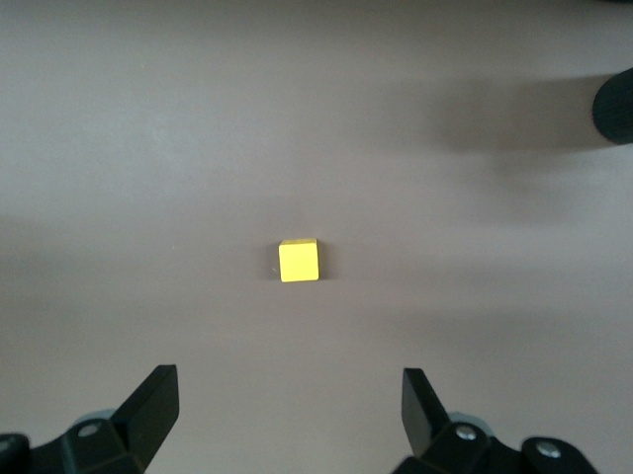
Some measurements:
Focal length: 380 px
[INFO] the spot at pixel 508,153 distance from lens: 52.6 cm
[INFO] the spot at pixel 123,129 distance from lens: 53.9 cm
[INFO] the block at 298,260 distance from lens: 50.0 cm
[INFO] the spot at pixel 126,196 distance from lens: 55.1 cm
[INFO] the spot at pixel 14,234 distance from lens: 56.4 cm
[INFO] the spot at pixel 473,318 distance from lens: 55.8 cm
